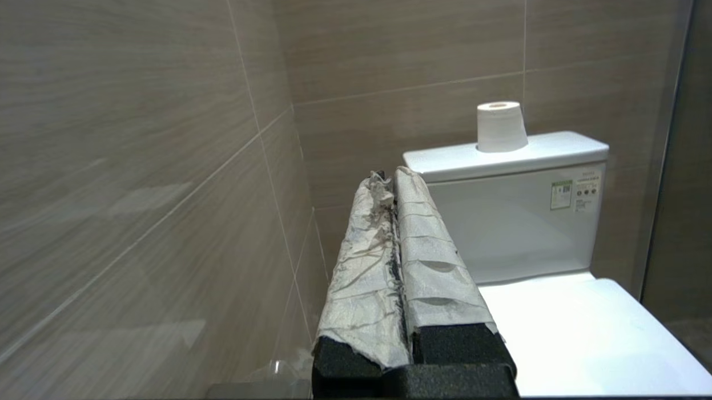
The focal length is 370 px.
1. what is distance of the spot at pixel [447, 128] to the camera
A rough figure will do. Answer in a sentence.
The spot at pixel [447, 128] is at a depth of 112 cm.
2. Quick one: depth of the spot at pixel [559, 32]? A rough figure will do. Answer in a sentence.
From where the picture was taken, the spot at pixel [559, 32] is about 100 cm away.
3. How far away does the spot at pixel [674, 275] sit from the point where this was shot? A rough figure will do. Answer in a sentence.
The camera sees the spot at pixel [674, 275] at a depth of 111 cm.
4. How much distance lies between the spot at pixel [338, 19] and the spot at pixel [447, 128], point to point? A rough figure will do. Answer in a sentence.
distance from the spot at pixel [338, 19] to the spot at pixel [447, 128] is roughly 44 cm
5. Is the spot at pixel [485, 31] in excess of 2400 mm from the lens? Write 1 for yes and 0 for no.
0
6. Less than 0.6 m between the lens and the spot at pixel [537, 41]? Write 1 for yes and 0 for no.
0
